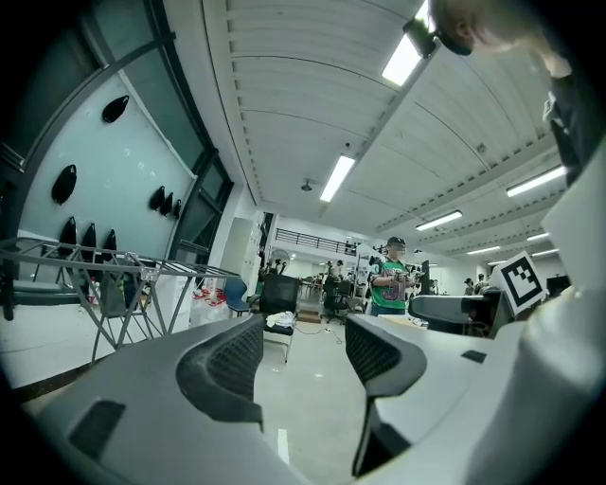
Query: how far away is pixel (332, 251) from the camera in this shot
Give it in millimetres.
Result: 4409mm.
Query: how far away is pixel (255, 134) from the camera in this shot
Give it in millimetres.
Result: 1791mm.
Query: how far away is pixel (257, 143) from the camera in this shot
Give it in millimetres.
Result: 1958mm.
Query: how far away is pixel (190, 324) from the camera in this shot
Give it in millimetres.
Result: 1257mm.
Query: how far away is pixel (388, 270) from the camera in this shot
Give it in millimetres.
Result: 1547mm.
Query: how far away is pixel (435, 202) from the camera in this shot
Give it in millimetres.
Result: 2270mm.
